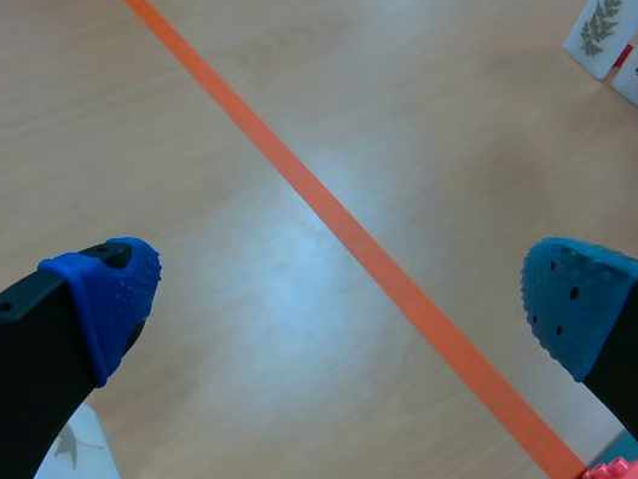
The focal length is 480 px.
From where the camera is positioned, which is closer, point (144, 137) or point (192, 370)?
point (192, 370)

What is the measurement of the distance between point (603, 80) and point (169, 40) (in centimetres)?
39.2

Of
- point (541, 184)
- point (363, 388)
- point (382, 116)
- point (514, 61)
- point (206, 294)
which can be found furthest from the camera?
point (514, 61)

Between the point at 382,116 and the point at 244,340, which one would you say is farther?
the point at 382,116

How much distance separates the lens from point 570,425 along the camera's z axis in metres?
0.26

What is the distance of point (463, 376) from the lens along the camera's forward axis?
269 millimetres

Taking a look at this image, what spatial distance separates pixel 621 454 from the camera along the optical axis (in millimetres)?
248

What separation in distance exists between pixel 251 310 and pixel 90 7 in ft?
1.24

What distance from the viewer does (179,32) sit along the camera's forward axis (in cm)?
44.5

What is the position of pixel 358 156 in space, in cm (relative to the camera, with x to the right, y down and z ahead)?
(2.9, -6.3, 36.1)

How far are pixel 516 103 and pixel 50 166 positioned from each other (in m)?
0.37

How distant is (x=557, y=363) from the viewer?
0.902ft

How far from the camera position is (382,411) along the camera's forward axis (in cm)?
25.7

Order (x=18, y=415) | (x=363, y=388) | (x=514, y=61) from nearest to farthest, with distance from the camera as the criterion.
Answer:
1. (x=18, y=415)
2. (x=363, y=388)
3. (x=514, y=61)

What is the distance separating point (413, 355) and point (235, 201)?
158 mm

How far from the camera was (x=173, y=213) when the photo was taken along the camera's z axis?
32.7 cm

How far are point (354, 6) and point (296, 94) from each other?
0.15m

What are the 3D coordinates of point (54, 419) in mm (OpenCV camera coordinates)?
(-45, 30, 79)

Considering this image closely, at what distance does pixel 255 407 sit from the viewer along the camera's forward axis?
25.6 cm

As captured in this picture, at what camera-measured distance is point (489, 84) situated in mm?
412

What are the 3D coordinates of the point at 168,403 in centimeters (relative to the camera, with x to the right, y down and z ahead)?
(-8.2, 8.9, 25.5)

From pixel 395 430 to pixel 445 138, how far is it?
0.22 metres

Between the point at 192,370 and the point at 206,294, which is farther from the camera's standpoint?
the point at 206,294
